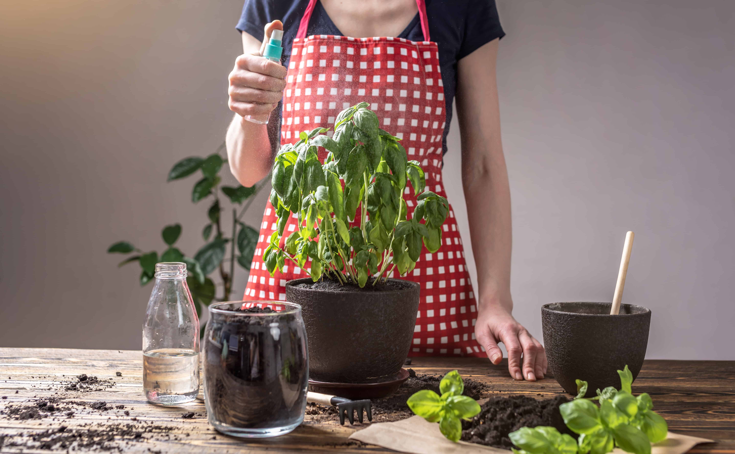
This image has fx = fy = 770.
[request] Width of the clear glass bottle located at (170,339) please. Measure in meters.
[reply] around 0.069 m
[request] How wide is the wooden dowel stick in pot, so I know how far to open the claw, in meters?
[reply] around 0.010 m
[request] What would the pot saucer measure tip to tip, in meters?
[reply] around 0.119 m
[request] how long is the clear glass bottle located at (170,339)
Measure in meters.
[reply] around 0.175 m
